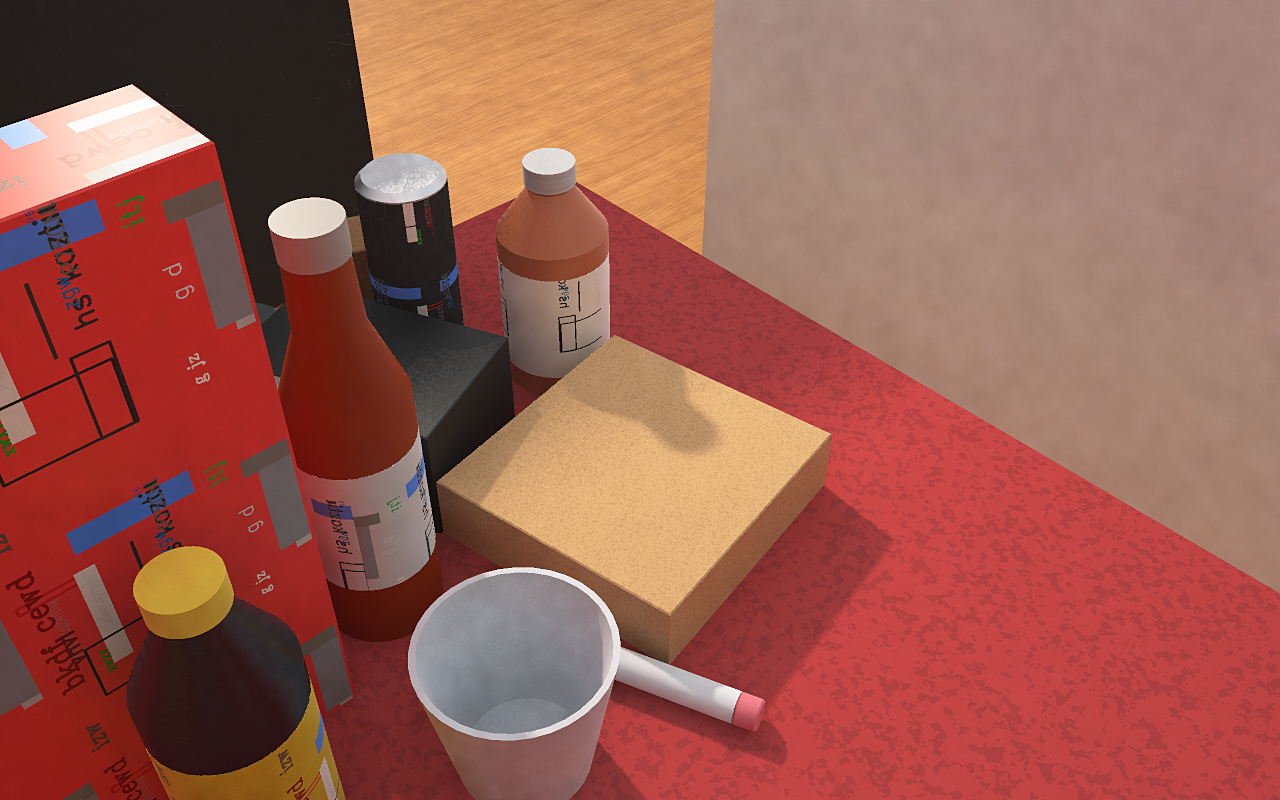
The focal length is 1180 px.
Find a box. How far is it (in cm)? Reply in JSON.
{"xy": [638, 489], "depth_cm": 62.1}
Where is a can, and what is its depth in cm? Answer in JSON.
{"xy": [410, 235], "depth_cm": 68.0}
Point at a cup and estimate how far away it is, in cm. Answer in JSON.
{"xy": [517, 680], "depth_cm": 56.0}
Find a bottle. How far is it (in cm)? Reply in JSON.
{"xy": [352, 433], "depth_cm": 50.6}
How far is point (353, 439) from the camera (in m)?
0.51
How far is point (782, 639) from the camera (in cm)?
59.9
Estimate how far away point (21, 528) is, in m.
0.39
